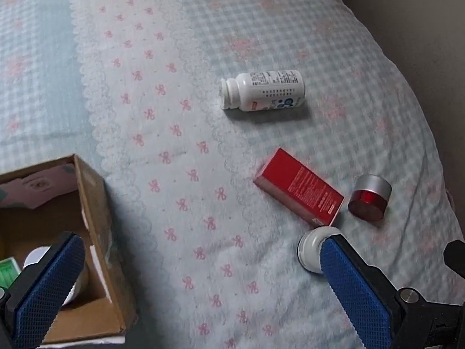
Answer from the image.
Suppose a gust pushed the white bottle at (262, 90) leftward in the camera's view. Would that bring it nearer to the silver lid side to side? no
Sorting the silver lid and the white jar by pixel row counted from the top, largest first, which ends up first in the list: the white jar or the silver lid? the white jar
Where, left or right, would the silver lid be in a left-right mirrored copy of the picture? left
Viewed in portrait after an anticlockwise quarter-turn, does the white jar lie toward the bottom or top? top
